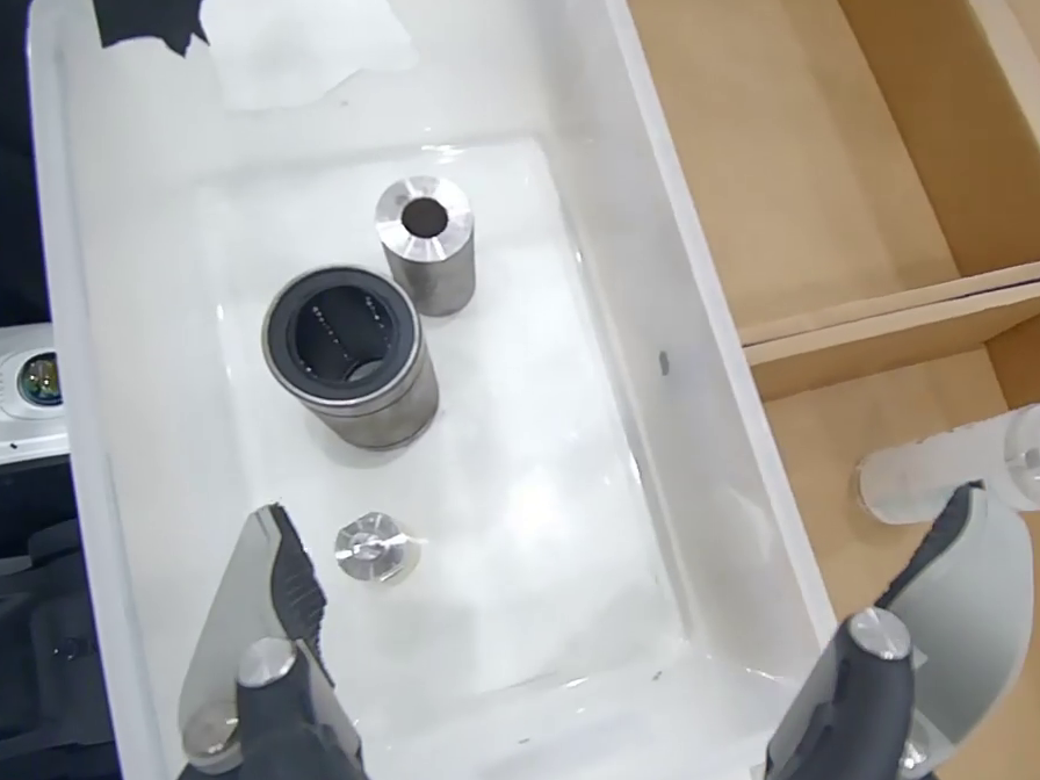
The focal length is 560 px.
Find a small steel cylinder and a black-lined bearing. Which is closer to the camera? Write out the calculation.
Small steel cylinder: pixel (428, 244), depth ≈ 21.4 cm
Black-lined bearing: pixel (349, 362), depth ≈ 24.4 cm
Compare the depths: 21.4 < 24.4
Closer to the camera: small steel cylinder
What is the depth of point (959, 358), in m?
0.308
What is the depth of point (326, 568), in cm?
23.5
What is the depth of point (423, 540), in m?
0.245
